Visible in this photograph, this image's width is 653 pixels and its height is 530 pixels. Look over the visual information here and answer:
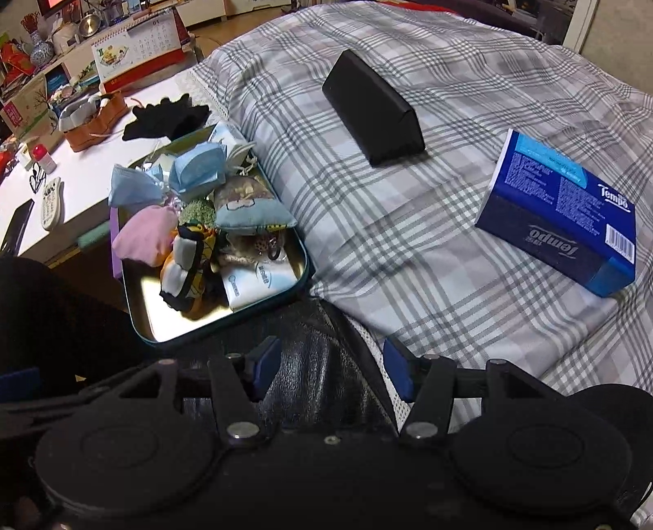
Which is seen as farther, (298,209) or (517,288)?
(298,209)

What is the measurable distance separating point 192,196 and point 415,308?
0.837 feet

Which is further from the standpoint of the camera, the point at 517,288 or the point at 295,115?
the point at 295,115

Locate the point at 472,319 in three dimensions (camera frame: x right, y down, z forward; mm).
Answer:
(109, 39, 222)

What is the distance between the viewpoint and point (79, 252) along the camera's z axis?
1.445ft

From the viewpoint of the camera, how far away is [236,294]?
283mm

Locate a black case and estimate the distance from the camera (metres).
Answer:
[374,108], 0.276 metres

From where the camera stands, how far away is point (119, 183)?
28.0cm

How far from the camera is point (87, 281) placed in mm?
546

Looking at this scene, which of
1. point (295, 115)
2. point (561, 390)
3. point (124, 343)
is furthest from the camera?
point (295, 115)

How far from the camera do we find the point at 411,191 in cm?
27.4

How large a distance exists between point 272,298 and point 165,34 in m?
0.79

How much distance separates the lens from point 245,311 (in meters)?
0.27

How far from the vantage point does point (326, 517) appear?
35mm

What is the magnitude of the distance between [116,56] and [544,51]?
3.477 feet

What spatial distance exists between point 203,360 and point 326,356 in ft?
0.35

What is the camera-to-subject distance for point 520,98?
14.68 inches

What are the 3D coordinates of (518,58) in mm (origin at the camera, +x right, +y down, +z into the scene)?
(368, -422, 415)
